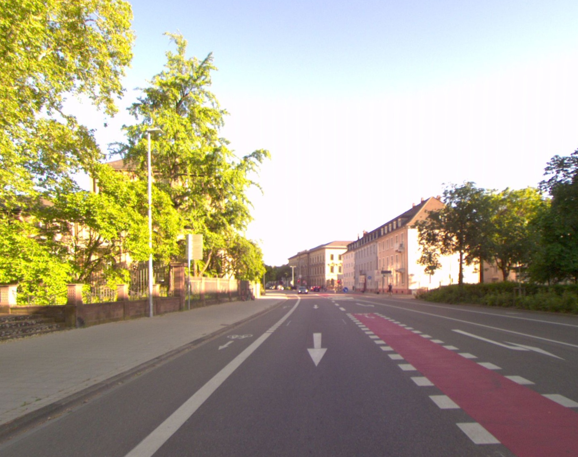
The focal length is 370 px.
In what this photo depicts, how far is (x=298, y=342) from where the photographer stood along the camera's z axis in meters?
10.3

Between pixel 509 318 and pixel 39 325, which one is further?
pixel 509 318

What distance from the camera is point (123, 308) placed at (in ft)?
51.3

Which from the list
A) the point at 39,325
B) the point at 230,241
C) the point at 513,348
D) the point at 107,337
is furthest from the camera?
the point at 230,241

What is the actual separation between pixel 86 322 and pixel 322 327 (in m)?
8.25

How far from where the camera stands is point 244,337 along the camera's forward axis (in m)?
11.8

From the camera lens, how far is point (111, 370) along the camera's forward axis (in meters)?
7.20

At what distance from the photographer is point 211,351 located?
9380 millimetres

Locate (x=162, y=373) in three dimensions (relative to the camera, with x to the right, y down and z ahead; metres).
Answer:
(-2.44, 2.85, 7.19)

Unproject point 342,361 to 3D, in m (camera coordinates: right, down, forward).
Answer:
(1.16, 2.83, 7.51)

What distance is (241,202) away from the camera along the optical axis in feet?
101

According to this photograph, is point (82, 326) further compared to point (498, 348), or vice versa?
point (82, 326)

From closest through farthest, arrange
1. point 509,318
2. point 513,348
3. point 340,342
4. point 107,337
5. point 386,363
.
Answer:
point 386,363
point 513,348
point 340,342
point 107,337
point 509,318

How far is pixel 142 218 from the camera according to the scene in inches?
744

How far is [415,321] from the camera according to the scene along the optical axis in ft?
49.4

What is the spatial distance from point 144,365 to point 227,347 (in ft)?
8.76

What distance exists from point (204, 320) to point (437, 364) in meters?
12.2

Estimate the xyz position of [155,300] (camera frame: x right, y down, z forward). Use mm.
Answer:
(-6434, 3580, 18634)

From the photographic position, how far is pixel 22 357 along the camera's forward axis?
28.0 ft

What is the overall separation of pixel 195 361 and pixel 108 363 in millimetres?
1707

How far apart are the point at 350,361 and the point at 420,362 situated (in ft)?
4.82

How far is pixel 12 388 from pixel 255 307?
2176cm

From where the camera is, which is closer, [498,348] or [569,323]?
[498,348]
